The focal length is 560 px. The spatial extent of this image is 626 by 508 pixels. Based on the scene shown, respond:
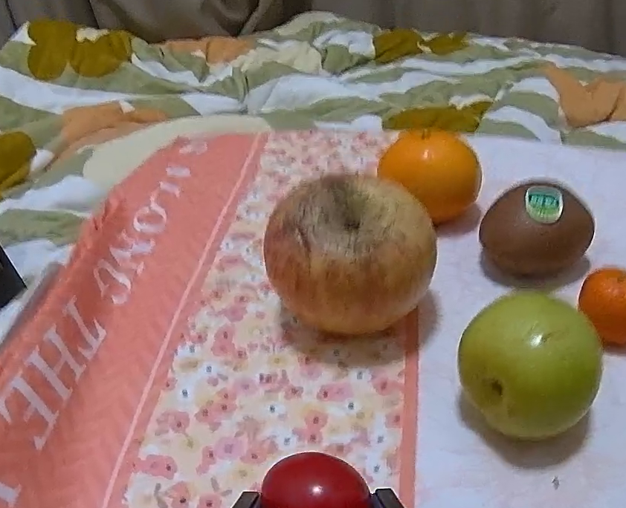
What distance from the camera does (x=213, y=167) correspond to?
0.38m

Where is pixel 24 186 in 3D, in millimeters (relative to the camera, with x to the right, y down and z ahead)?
(-475, -135, 839)

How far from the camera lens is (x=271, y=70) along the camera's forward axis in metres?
1.00

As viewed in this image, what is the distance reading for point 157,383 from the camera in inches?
9.11

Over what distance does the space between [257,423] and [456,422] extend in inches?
3.07

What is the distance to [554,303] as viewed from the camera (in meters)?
0.18

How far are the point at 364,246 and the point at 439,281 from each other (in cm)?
7.5

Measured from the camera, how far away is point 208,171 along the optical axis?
373 mm

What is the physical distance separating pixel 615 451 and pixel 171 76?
3.277ft

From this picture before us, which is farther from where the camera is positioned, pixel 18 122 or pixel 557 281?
pixel 18 122

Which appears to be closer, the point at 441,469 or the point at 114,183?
the point at 441,469

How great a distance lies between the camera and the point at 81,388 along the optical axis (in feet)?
0.74

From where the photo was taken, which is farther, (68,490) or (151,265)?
(151,265)

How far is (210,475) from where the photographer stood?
19.1 cm

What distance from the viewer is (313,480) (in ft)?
0.43

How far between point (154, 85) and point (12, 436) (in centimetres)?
90.6

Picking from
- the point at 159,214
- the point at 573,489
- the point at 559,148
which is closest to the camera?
the point at 573,489

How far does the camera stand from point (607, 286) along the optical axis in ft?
0.73

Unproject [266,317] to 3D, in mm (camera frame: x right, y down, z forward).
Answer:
(-22, 30, 259)

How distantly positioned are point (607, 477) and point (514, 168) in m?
0.24

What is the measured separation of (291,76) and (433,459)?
89.0 centimetres

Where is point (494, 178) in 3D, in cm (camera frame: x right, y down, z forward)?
(11.8, -5.3, 35.2)

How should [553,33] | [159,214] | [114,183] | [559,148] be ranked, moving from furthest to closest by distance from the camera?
[553,33] > [114,183] > [559,148] > [159,214]
